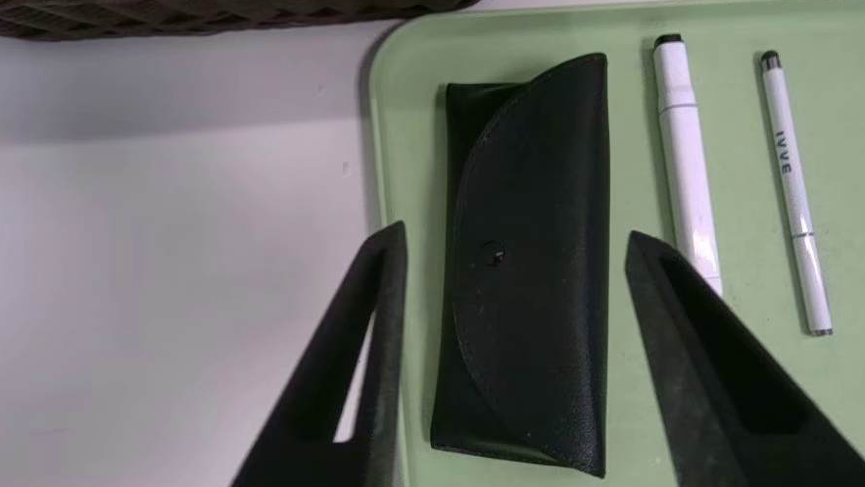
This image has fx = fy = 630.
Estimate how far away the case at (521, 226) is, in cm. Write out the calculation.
Physical size ≈ 15.6 cm
Edge pixels: (517, 461), (525, 83)
Size in the image = √((525 - 517)² + (461 - 83)²) = 378 px
Depth = focal length × physical size / size in the image = 630 × 15.6 / 378 = 26.0 cm
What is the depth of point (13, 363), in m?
0.271
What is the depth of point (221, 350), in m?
0.277
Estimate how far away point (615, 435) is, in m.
0.280
